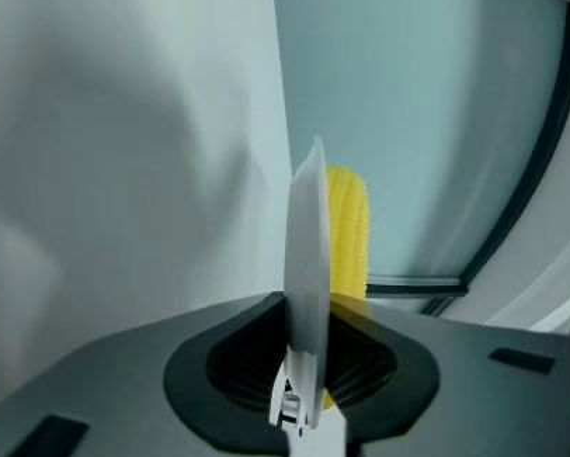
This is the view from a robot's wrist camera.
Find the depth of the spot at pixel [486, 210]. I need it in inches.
It's 28.3 inches away.
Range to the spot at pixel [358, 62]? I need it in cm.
About 46.8 centimetres.
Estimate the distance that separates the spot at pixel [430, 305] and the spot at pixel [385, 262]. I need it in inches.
Looks like 27.3 inches.
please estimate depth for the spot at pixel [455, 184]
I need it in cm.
The spot at pixel [455, 184] sits about 67.4 centimetres away.
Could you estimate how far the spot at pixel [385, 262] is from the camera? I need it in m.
1.091 metres or so.
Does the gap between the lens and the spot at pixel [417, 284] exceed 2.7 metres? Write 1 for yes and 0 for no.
0
